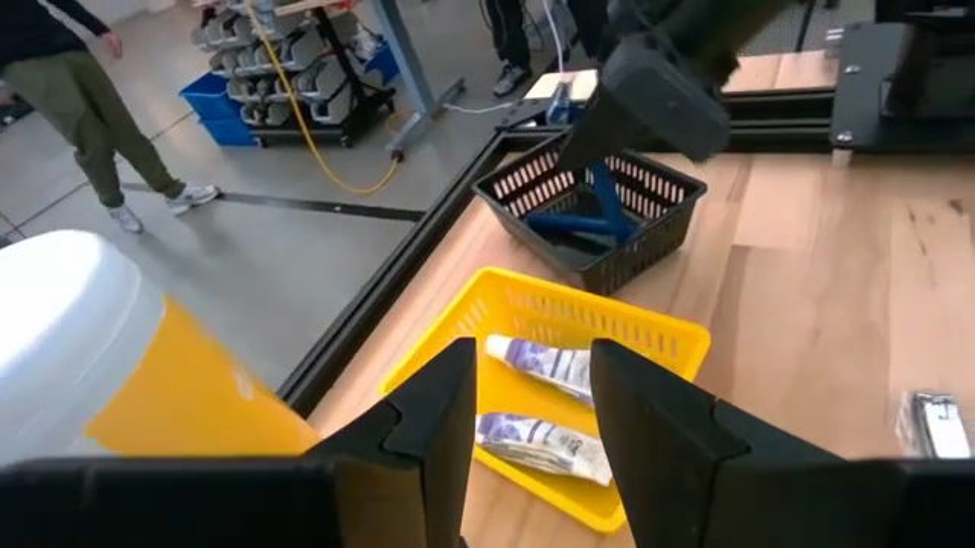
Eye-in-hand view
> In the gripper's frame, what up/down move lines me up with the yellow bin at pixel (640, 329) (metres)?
down 0.065
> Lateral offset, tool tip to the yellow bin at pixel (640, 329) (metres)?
right 0.072
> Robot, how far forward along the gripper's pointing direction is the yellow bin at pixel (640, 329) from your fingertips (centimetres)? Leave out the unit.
15.1
